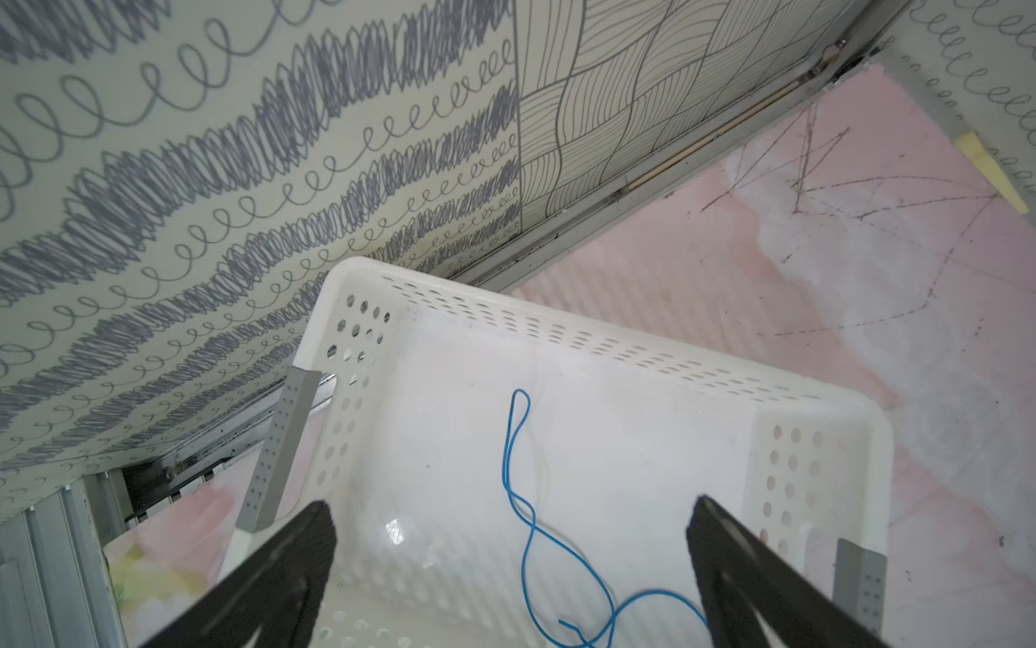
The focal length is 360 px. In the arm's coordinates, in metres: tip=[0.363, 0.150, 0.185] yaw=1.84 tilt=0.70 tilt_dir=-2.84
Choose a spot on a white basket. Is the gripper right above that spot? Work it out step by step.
White basket: at (660, 422)
Going straight down, the gripper lands at: (519, 449)
Error right in the image ~ 0.096 m
Error up in the image ~ 0.017 m
Image right, in the arm's axes = (cos(yaw), sin(yaw)) = (cos(1.84), sin(1.84)) = (-0.266, 0.964)
Image up, in the arm's axes = (-sin(yaw), cos(yaw)) = (-0.964, -0.266)
Move = error right * image right + error up * image up = 0.096 * (-0.266, 0.964) + 0.017 * (-0.964, -0.266) = (-0.042, 0.088) m
New position = tip + move = (0.363, 0.150) + (-0.042, 0.088) = (0.321, 0.238) m
Distance to move = sqrt((-0.042)**2 + 0.088**2) = 0.098 m
Lined up (within 0.02 m)? 0.098 >= 0.02, so no
